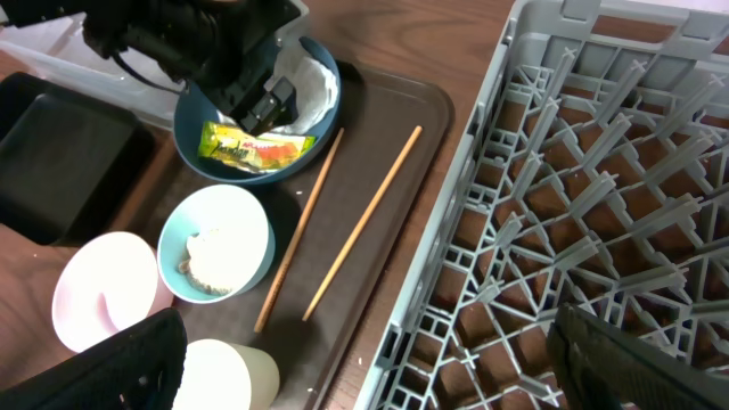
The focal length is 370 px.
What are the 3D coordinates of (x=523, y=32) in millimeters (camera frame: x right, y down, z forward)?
(160, -169, 363)

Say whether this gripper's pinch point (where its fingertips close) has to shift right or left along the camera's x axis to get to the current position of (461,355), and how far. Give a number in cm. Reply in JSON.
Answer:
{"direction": "right", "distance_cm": 8.8}

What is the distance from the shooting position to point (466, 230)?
0.364 meters

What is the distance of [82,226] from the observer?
42.9 cm

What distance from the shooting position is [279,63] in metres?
0.437

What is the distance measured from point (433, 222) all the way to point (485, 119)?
0.120 m

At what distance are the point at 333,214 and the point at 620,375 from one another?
34.3 centimetres

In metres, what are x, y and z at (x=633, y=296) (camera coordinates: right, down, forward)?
(0.232, 0.079, 0.311)

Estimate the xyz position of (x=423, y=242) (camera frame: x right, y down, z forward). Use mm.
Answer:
(46, 29, 273)

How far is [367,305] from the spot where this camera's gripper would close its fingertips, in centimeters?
27.1

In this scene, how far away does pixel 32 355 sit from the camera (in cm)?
41.1

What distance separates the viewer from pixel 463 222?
36.7cm

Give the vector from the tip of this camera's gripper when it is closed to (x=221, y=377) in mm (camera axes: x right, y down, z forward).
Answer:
(-106, 98, 185)

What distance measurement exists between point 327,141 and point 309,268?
0.488ft

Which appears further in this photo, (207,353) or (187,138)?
(187,138)

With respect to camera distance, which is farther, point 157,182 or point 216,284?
point 157,182

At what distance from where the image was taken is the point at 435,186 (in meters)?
0.387

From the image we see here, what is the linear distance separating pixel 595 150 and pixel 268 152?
0.332m

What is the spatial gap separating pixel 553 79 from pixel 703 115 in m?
0.144

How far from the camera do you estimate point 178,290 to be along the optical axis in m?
0.359

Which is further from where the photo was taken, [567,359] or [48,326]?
[48,326]

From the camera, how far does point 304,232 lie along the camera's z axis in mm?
399

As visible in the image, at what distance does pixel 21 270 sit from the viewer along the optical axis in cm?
45.5

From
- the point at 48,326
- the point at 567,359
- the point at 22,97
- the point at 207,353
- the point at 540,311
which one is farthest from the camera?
the point at 22,97

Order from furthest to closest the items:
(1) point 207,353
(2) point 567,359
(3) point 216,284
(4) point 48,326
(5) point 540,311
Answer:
1. (4) point 48,326
2. (3) point 216,284
3. (5) point 540,311
4. (1) point 207,353
5. (2) point 567,359

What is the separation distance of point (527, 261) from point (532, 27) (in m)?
0.228

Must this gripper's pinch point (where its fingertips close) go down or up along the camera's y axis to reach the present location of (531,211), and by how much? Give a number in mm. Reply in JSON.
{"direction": "up", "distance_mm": 27}
